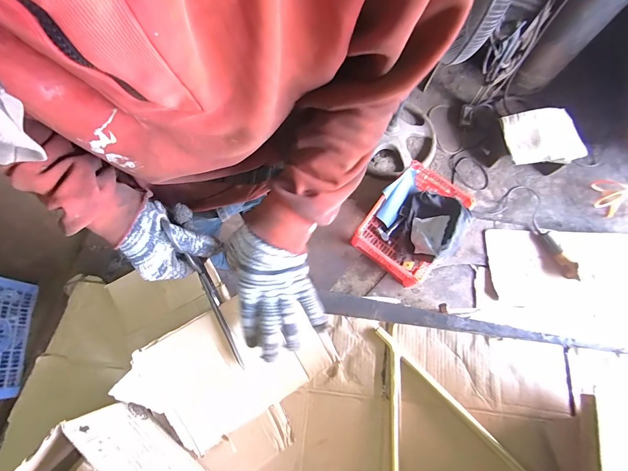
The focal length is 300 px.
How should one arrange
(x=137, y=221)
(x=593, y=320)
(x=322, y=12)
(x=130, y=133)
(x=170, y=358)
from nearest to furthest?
(x=322, y=12) → (x=130, y=133) → (x=137, y=221) → (x=170, y=358) → (x=593, y=320)

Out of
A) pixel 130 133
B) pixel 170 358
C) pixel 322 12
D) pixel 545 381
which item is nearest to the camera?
pixel 322 12

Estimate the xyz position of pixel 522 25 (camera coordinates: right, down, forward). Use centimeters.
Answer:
(71.6, -72.0, 104.1)

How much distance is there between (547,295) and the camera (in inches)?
46.02

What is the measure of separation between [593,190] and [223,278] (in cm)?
156.9

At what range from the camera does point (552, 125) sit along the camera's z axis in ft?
4.076

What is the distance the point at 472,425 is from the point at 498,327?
163 mm

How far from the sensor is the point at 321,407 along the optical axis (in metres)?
0.461

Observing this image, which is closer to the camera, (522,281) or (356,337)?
(356,337)

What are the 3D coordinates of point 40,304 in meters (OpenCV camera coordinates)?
(-1.049, 0.266, 1.161)

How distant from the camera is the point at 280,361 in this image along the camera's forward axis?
461 millimetres

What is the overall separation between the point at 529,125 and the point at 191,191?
1385mm

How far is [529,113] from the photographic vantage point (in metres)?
1.262

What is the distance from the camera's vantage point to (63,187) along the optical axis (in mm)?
317

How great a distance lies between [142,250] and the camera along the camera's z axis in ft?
1.215

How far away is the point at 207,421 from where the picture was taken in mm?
430

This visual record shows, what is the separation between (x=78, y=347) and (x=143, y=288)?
0.408 ft

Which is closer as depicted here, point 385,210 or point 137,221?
point 137,221

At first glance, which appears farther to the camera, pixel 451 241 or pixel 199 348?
pixel 451 241

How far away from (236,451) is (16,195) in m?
1.431

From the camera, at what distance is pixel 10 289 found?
1085mm

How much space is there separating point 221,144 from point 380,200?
96.1cm

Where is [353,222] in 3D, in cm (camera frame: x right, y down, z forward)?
(17.4, -5.7, 133.7)
